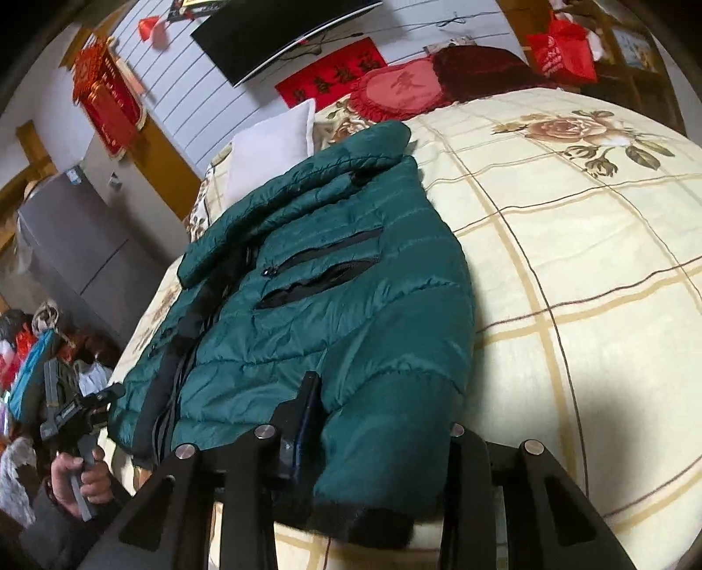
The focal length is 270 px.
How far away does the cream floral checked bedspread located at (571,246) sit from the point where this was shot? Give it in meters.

0.119

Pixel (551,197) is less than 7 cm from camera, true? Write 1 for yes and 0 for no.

0

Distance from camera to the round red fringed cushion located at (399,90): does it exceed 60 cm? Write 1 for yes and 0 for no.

1

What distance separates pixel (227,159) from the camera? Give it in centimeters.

98.2

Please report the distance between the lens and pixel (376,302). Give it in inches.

5.1

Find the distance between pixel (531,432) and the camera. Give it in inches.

3.1

